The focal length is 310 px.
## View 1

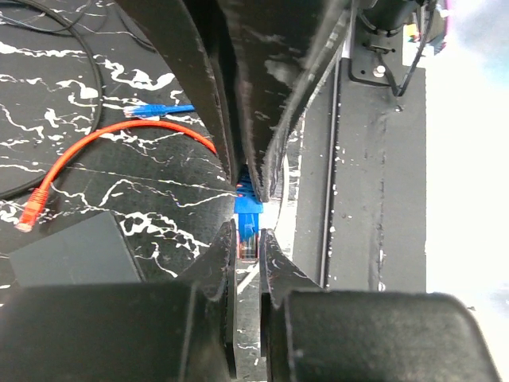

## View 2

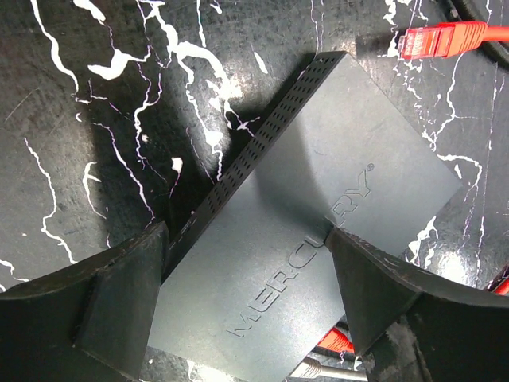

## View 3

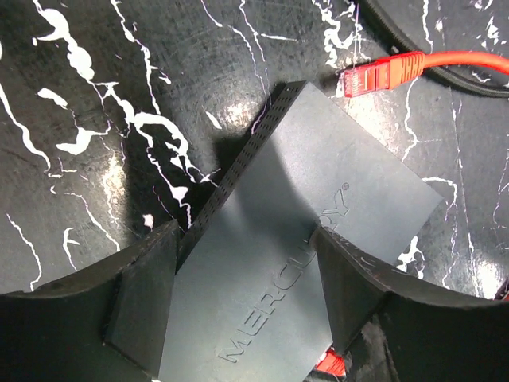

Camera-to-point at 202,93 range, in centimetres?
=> 14.4 centimetres
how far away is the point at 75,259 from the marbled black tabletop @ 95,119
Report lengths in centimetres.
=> 7.0 centimetres
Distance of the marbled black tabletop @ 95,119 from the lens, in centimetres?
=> 13.7 centimetres
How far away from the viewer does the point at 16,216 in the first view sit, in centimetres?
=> 32.0 centimetres
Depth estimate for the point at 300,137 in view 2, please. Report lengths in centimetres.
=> 12.7 centimetres
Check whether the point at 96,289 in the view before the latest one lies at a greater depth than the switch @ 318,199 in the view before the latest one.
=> no
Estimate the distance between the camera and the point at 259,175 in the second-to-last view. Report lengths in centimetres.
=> 12.8 centimetres
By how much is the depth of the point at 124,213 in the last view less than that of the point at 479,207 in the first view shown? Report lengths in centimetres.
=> 23.6 centimetres
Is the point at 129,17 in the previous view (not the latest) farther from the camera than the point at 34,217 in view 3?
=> no
